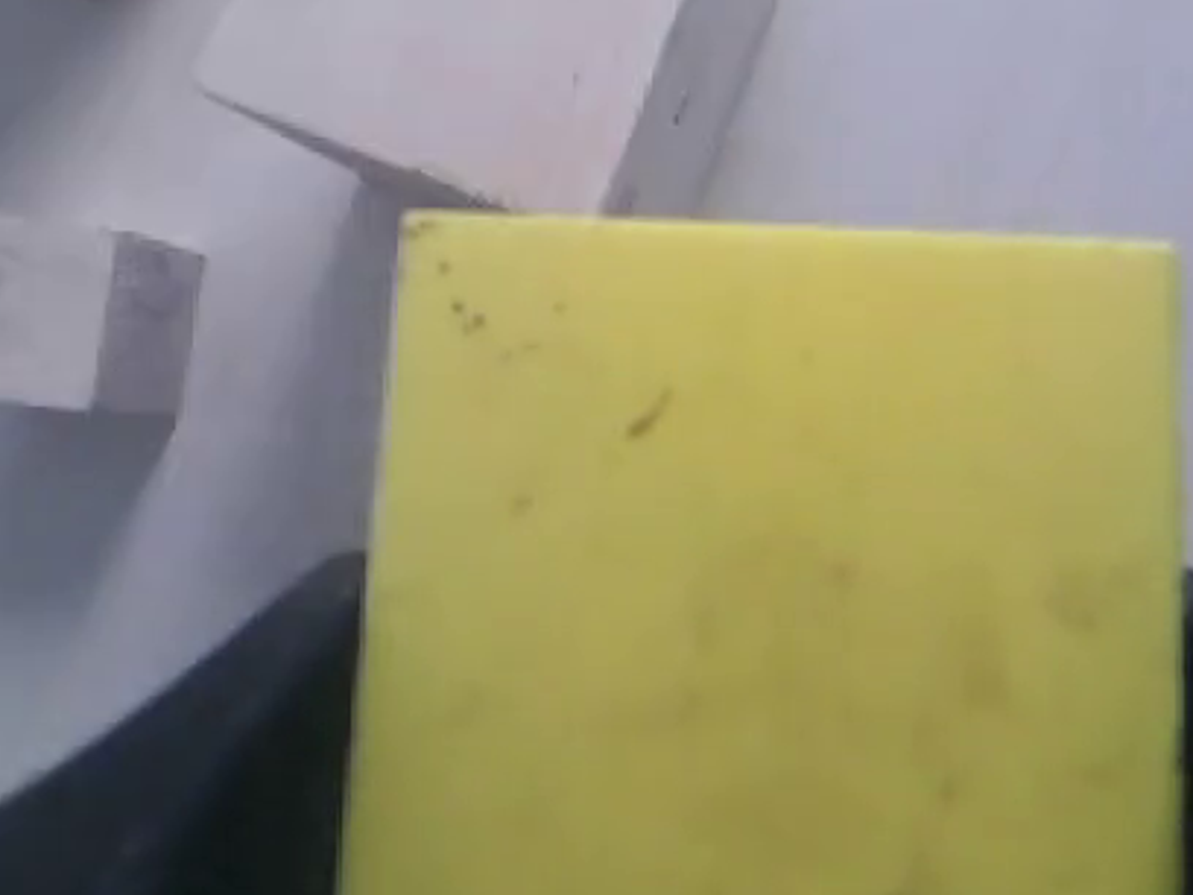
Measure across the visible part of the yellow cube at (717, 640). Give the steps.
Physical span ≈ 5.8 cm
Edge pixels: (366, 627), (1179, 659)
Span in the image = √((1179 - 366)² + (659 - 627)²) = 814 px
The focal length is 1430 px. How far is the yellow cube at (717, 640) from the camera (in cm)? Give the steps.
Depth = focal length × physical span / span in the image = 1430 × 5.8 / 814 = 10.2 cm
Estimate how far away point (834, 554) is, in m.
0.105
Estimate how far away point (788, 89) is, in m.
0.335
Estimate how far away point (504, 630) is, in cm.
10.5
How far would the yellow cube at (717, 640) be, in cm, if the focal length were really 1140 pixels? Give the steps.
Depth = focal length × physical span / span in the image = 1140 × 5.8 / 814 = 8.1 cm
